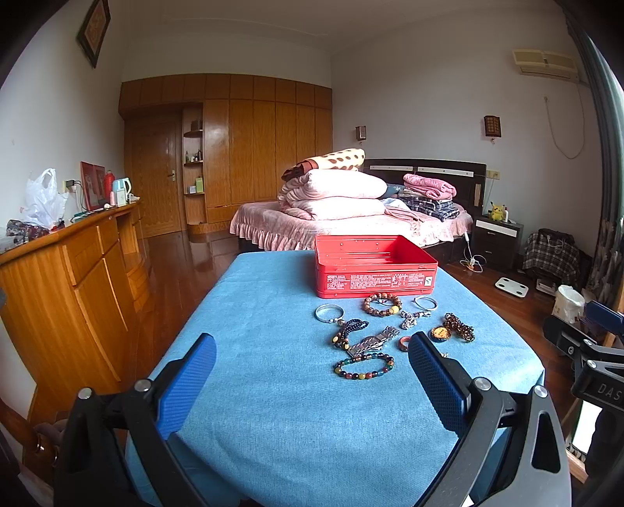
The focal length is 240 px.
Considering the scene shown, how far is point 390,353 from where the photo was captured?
0.999 feet

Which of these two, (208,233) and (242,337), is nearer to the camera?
(242,337)

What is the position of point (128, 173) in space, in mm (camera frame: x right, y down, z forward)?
(-2904, -1459, 2754)

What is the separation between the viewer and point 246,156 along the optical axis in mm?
3282

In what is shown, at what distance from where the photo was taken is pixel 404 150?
2821 mm

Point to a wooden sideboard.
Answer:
(70,281)

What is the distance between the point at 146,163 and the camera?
2.867 m

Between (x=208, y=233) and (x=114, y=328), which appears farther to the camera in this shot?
(x=208, y=233)

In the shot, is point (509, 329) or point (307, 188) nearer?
point (509, 329)

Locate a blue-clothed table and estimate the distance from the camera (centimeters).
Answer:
(272, 409), 22.2 centimeters

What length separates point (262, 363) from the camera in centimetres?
29.2

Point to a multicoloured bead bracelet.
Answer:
(363,367)

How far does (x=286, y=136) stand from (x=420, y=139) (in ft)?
6.894

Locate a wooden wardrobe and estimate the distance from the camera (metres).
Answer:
[242, 148], 3.203 metres

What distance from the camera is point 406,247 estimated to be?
598mm

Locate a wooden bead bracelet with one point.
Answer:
(382, 304)

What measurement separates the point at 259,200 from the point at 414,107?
269.2 centimetres

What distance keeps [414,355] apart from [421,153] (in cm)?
322.4

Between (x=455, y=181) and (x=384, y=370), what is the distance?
277.9 centimetres

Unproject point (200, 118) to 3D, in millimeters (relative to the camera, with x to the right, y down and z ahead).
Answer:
(-1696, -2242, 2858)

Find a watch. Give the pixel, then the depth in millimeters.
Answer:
(372,342), 315 millimeters

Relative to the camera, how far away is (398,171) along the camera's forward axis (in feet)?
9.696

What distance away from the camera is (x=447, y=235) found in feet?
6.030
